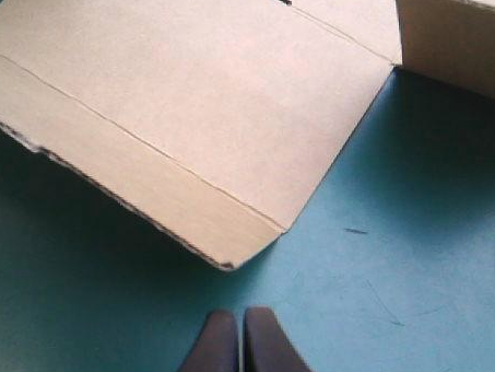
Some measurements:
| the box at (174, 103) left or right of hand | left |
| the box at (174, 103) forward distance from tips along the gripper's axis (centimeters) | 15.8 |
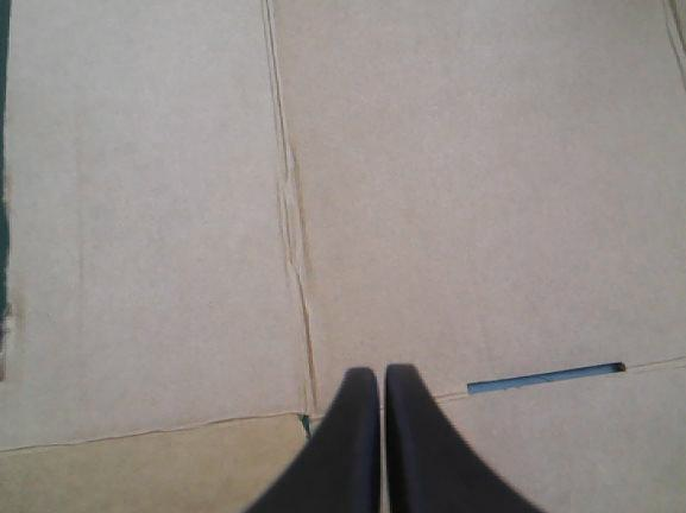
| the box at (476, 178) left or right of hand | right |
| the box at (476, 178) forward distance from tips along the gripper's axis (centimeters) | 14.8 |
